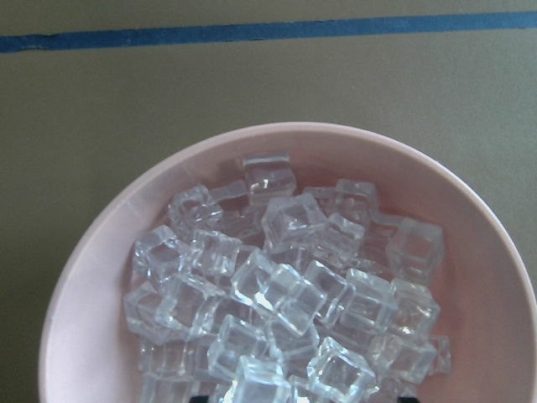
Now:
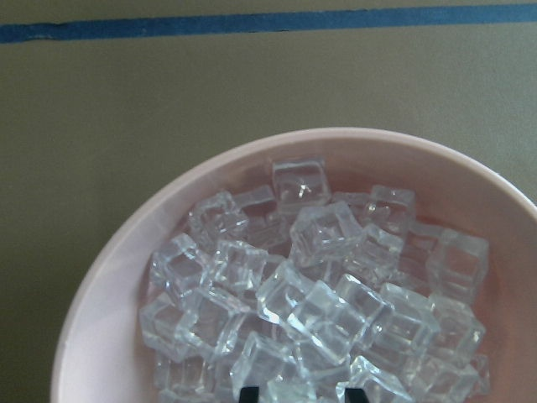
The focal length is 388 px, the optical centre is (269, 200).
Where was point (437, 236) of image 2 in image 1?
[397, 225]
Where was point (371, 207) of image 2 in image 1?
[337, 200]
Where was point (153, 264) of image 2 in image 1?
[136, 253]
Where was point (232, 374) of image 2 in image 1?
[208, 354]
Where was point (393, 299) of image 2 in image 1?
[356, 282]
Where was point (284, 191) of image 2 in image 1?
[254, 184]
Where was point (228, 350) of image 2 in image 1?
[205, 332]
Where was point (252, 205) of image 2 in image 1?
[228, 199]
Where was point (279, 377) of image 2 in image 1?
[252, 356]
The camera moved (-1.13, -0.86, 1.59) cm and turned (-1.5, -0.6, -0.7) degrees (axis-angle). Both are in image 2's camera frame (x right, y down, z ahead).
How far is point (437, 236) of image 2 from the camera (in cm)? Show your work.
Match in image 1: (397, 225)
Lens distortion: small
With the camera's turn undone = (397, 225) rotated by (1.5, 0.6, 0.7) degrees = (401, 216)
Parallax in x = 401 - 437 = -36 px
Pixels from centre = 401 - 269 = 132 px
Depth = (focal length × move right - pixels from centre × move ahead) / parallax = (388 × (-1.13) - 132 × 1.59) / (-36) = (-438.44 - 209.88) / (-36) = -648.32 / (-36) = 18.0 cm
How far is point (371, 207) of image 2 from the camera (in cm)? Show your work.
Match in image 1: (337, 200)
Lens distortion: small
With the camera's turn undone = (337, 200) rotated by (1.5, 0.6, 0.7) degrees = (341, 191)
Parallax in x = 341 - 371 = -30 px
Pixels from centre = 341 - 269 = 72 px
Depth = (focal length × move right - pixels from centre × move ahead) / parallax = (388 × (-1.13) - 72 × 1.59) / (-30) = (-438.44 - 114.48) / (-30) = -552.92 / (-30) = 18.4 cm
